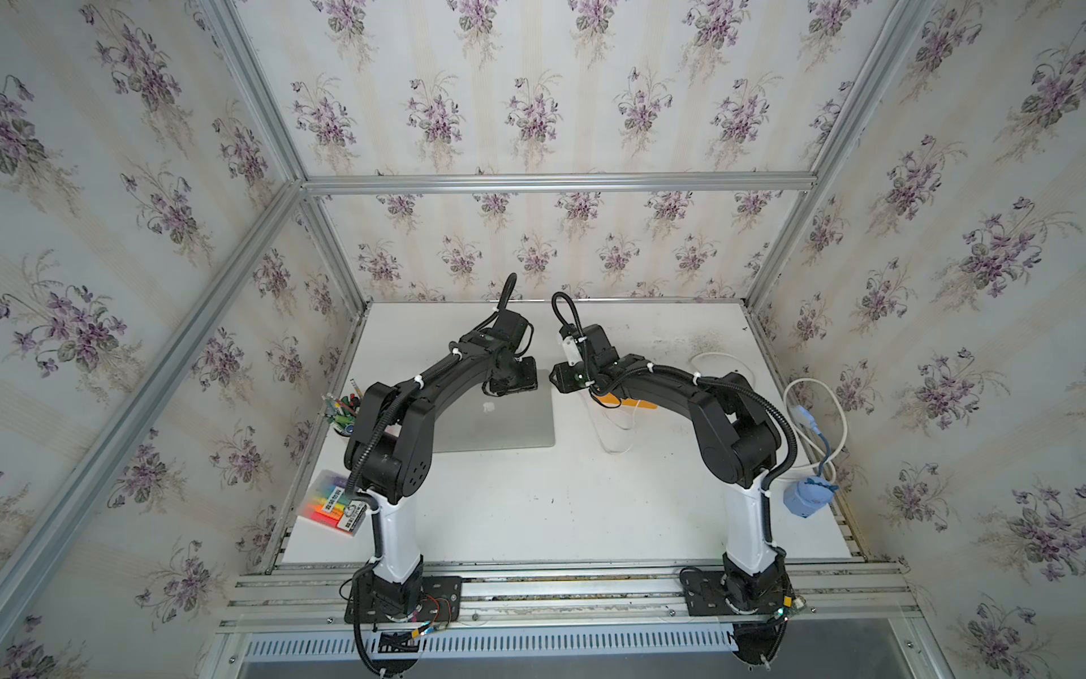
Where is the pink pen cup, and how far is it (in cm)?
(340, 412), 85.4 cm
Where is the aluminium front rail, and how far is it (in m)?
(831, 595), 0.762 m
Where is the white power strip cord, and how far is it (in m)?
(844, 430), 0.908 m
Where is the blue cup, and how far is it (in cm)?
(804, 497), 80.3 cm
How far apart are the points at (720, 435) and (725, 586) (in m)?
0.38
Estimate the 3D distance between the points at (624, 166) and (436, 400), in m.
0.72
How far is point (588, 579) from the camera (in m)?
0.77
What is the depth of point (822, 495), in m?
0.78
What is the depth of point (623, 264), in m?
1.18
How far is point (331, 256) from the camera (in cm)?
107.7
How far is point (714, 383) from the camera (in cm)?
58.1
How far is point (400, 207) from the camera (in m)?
1.03
